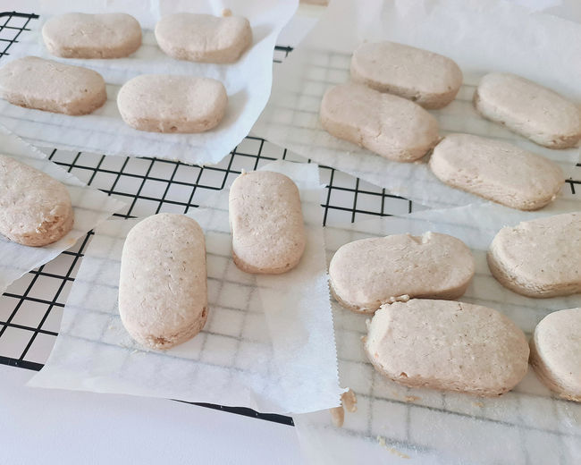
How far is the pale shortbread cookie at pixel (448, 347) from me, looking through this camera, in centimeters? 35.6
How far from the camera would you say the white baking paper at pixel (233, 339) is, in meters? 0.376
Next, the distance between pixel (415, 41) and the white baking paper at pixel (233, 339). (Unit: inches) 9.5
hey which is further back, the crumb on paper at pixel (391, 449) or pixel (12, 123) pixel (12, 123)
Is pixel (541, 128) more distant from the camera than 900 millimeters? nope
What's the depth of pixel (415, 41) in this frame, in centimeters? 51.1
